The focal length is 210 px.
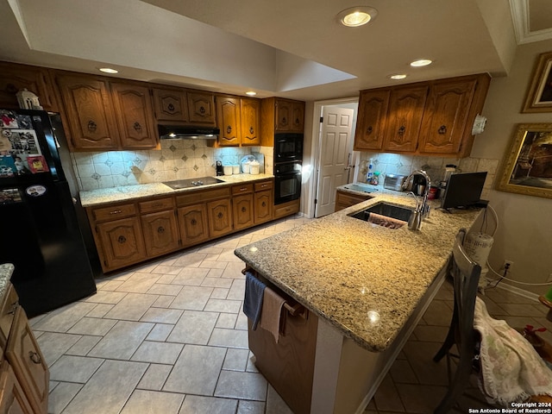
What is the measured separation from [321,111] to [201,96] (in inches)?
75.0

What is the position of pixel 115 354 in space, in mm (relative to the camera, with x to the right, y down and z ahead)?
(-1175, 1081, 1567)

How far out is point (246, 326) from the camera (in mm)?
1819

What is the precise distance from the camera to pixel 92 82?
6.84 feet

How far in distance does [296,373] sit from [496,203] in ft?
8.67

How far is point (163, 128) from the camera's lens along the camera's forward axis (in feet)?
8.37

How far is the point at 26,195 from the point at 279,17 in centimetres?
215

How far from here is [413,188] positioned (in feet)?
8.50

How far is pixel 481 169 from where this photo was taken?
7.47 feet

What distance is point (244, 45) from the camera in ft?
8.14

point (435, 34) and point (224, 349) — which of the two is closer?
point (435, 34)

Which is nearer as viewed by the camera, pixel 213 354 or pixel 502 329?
pixel 502 329

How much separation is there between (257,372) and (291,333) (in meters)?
0.64

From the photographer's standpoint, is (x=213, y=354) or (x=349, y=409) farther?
(x=213, y=354)

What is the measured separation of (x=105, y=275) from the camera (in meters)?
2.43

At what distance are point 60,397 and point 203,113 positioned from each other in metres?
2.86

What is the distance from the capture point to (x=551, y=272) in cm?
207

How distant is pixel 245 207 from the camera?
335cm

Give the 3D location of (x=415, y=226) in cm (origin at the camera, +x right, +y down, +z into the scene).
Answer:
(101, 14, 156)

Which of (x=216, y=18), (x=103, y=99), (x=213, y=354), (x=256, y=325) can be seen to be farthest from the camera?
(x=103, y=99)

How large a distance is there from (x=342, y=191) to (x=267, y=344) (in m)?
2.09

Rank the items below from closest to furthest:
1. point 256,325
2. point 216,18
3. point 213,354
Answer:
1. point 216,18
2. point 256,325
3. point 213,354

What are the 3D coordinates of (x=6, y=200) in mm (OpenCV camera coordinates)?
(-1960, -47, 1560)
